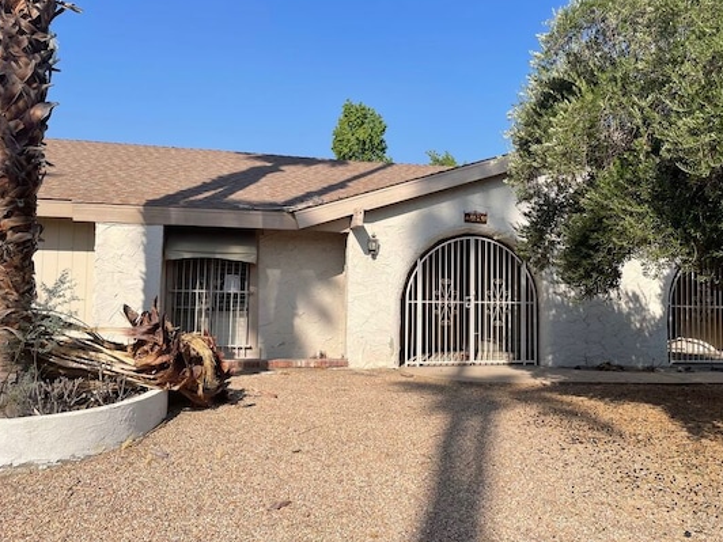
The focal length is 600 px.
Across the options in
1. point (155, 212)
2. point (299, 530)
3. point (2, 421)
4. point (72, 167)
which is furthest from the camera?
point (72, 167)

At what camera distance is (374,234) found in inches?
428

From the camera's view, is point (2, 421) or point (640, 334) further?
point (640, 334)

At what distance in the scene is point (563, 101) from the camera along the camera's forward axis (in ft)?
22.1

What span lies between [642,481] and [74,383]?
17.2 feet

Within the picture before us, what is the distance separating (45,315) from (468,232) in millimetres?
7456

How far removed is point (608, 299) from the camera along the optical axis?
1132 cm

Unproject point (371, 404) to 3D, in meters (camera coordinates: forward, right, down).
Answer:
(7.63, 0.13, 1.69)

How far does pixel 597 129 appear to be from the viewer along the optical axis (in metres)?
6.04

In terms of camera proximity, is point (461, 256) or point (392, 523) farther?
point (461, 256)

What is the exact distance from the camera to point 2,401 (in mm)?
5378

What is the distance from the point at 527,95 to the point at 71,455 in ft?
21.5

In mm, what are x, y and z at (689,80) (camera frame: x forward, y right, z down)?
(4896, 2765, -1603)

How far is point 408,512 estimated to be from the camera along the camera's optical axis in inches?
164

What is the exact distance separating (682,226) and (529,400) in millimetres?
3604

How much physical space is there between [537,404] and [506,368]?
355cm

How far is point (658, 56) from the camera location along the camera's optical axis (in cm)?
556

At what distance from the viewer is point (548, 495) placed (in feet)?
14.8

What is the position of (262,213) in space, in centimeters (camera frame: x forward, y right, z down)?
(1046, -171, -100)

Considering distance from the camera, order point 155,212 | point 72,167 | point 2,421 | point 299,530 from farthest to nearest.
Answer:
point 72,167 → point 155,212 → point 2,421 → point 299,530

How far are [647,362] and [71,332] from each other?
400 inches

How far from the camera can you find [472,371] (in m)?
10.8

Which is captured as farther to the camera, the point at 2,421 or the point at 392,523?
the point at 2,421
